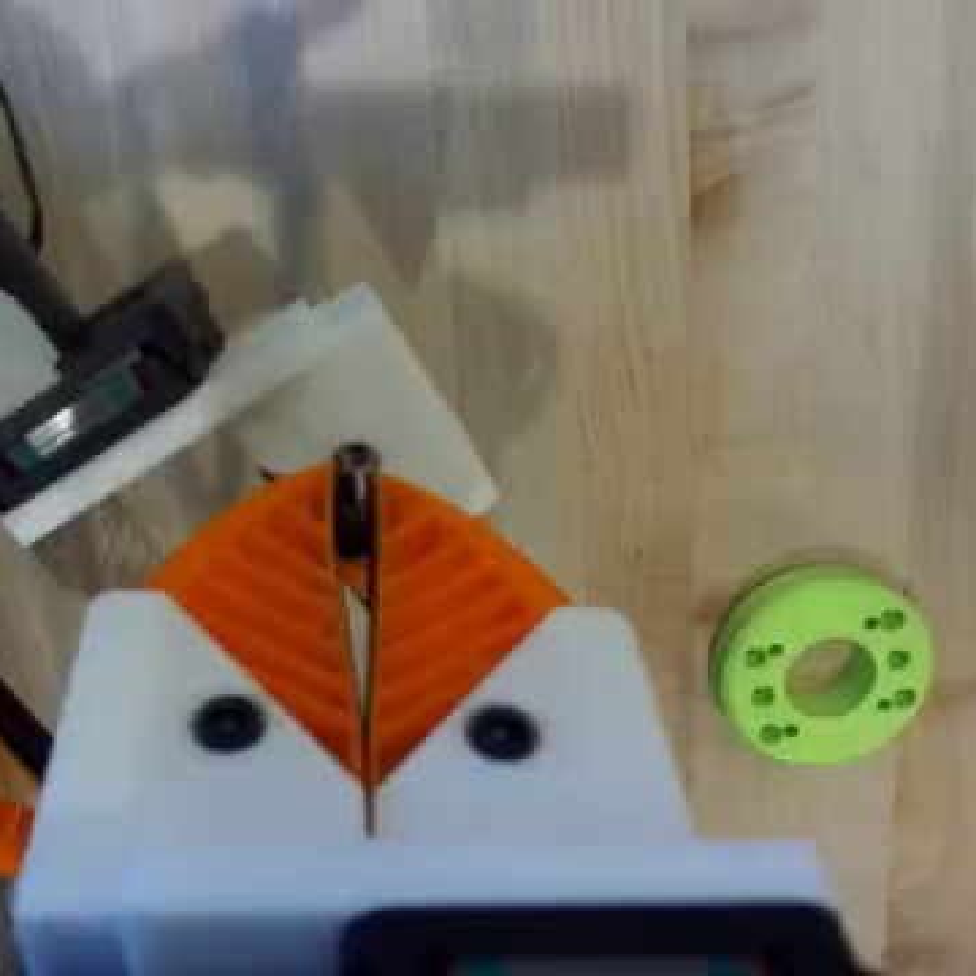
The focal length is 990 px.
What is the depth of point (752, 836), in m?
0.461
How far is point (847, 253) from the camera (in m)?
0.375
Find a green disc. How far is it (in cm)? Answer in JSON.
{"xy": [811, 714], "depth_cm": 41.8}
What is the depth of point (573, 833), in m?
0.118
